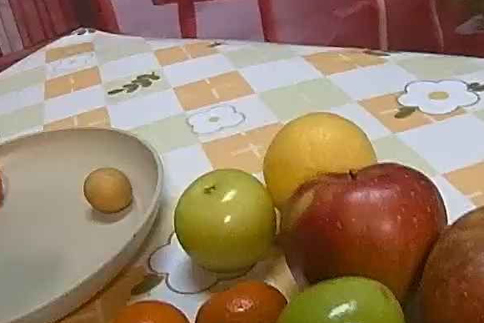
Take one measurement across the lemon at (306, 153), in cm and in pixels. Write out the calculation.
Physical span ≈ 5.0 cm
Edge pixels: (263, 175), (360, 128)
Apparent span = √((360 − 263)² + (175 − 128)²) = 108 px
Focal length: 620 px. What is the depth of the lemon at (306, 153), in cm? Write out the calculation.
Distance from the camera = focal length × physical span / apparent span = 620 × 5.0 / 108 = 28.7 cm
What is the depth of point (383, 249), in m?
0.220
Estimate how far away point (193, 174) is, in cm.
37.6
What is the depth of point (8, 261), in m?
0.322
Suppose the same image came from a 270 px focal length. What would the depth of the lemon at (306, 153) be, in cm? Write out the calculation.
Distance from the camera = focal length × physical span / apparent span = 270 × 5.0 / 108 = 12.5 cm
